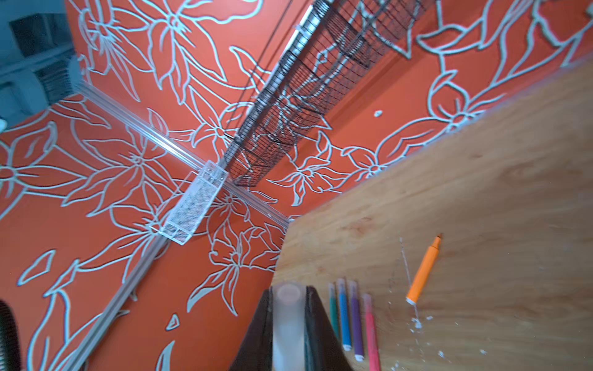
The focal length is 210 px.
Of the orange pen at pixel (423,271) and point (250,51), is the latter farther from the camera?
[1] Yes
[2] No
[1] Yes
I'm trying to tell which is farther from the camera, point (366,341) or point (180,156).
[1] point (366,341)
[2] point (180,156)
[2] point (180,156)
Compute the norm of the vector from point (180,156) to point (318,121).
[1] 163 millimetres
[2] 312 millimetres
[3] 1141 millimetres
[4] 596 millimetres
[4] 596 millimetres
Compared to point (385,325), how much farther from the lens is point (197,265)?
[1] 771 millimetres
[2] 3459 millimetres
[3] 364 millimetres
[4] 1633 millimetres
[3] 364 millimetres
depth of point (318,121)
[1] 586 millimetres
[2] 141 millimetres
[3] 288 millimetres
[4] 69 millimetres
[1] 586 millimetres
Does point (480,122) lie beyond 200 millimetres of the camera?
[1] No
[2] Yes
[2] Yes
